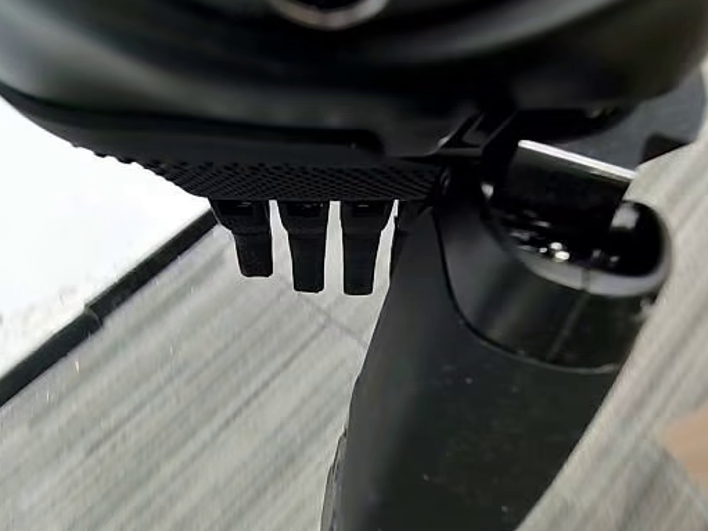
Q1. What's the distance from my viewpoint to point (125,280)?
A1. 76.4 centimetres

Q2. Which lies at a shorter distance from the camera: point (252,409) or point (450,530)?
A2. point (450,530)

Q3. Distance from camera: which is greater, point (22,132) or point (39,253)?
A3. point (39,253)

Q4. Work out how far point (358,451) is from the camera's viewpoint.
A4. 7.9 centimetres

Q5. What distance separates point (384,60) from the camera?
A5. 4.9 centimetres

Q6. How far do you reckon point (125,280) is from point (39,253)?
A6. 14.2 centimetres

